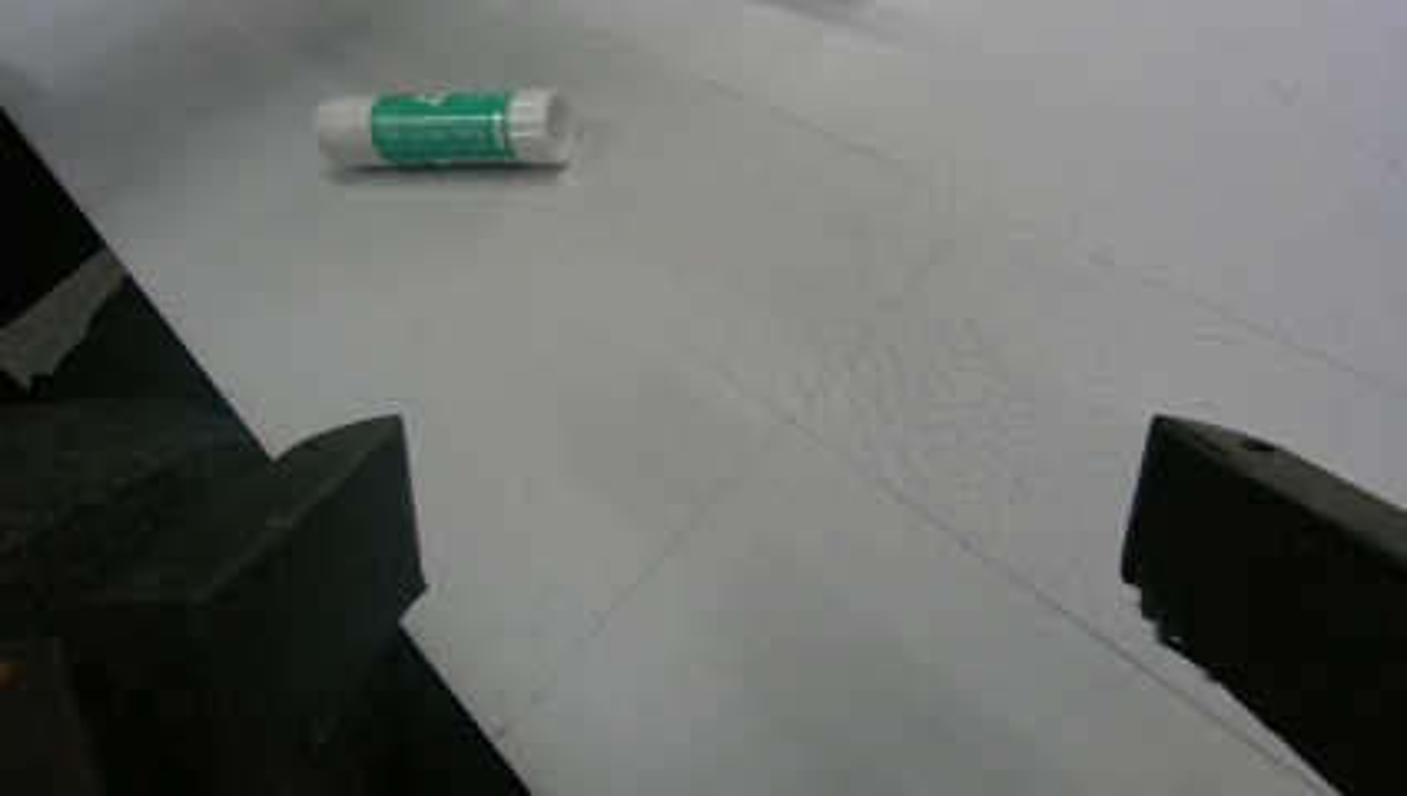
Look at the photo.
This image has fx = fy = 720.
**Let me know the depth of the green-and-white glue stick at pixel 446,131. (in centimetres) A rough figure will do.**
25cm

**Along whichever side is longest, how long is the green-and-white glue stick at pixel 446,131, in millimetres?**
98mm

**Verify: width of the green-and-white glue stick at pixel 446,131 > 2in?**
Nope

